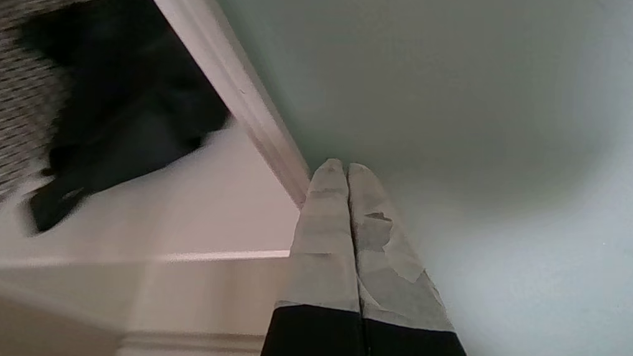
What is the Euclidean distance between point x=146, y=282 and point x=173, y=116? Use m. Leave out the unit.
Answer:
0.676
Does the camera see point x=146, y=282 from a shorter distance than point x=195, y=157?
Answer:
no
Point x=107, y=131 is less than 0.4 metres from camera, true?
Answer:
no
